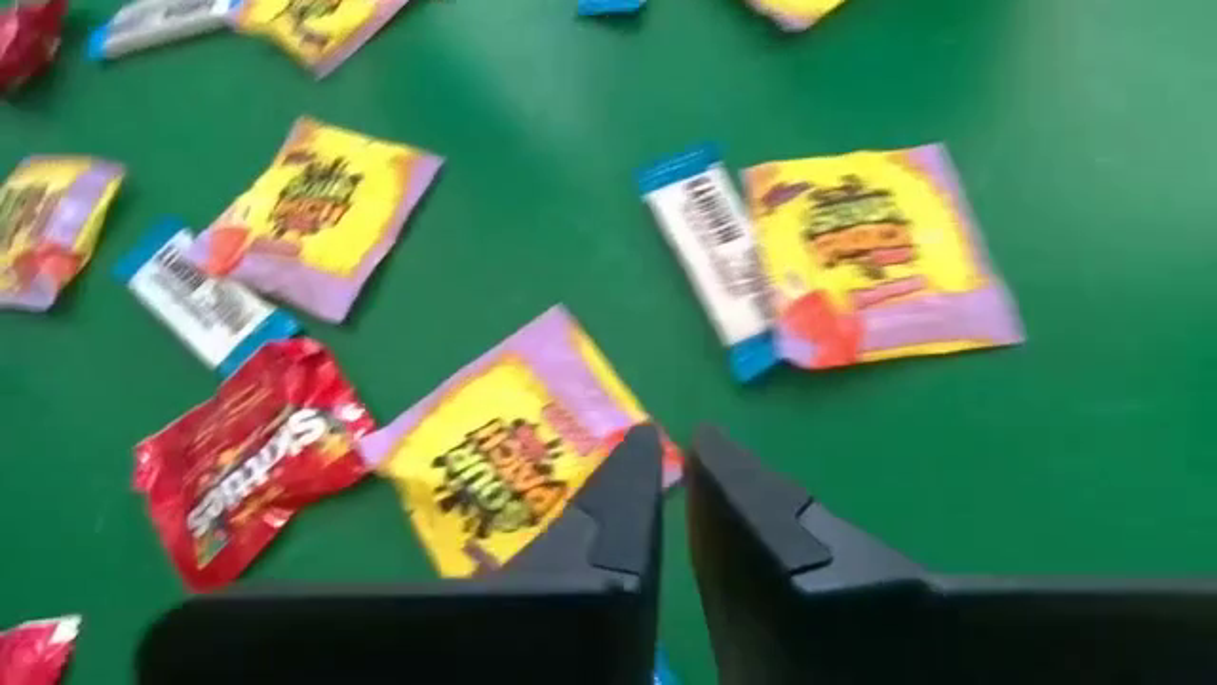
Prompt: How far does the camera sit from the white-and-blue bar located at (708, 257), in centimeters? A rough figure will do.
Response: Roughly 22cm from the viewpoint.

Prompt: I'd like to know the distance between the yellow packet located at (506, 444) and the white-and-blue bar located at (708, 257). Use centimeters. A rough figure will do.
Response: Estimated: 9cm.

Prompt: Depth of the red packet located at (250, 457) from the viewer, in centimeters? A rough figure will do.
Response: About 21cm from the camera.

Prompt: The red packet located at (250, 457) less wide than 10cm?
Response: yes

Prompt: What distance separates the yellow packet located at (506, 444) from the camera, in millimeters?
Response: I'd estimate 199mm.

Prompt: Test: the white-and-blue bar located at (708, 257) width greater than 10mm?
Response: yes

